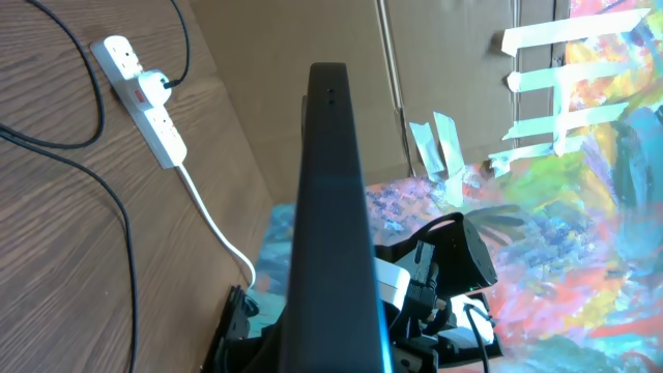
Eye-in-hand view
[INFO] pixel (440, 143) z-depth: 98cm
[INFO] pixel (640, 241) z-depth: 116cm
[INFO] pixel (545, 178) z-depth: 104cm
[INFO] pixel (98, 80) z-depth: 46cm
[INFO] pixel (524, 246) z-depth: 118cm
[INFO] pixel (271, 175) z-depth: 104cm
